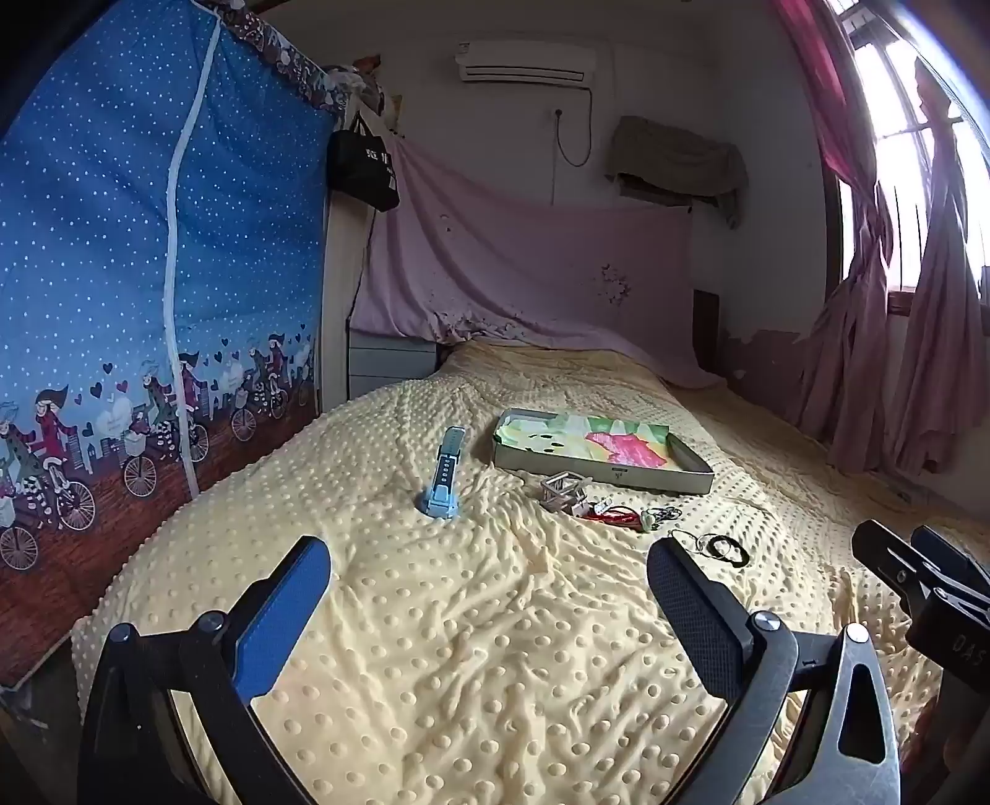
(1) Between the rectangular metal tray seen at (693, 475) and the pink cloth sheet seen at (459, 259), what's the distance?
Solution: 61.4 inches
